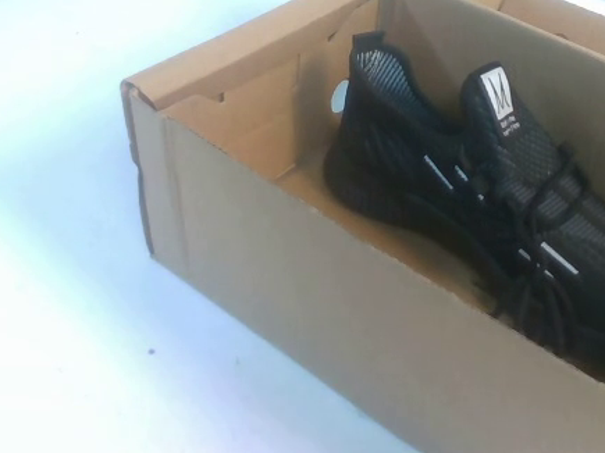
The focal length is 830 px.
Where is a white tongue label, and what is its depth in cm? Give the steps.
Pixel: (495, 82)
Endpoints: (491, 70), (507, 114)
Apparent span = sqrt((507 - 491)**2 + (114 - 70)**2) = 47 px
Real span ~ 2.8 cm
Depth = focal length * real span / apparent span = 830 * 2.8 / 47 = 49.4 cm
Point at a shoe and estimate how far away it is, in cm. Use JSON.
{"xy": [483, 184], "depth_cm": 47.7}
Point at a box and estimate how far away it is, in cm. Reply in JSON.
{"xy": [366, 302], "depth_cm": 37.9}
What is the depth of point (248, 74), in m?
0.498
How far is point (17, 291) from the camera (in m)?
0.483
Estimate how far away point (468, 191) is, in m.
0.482
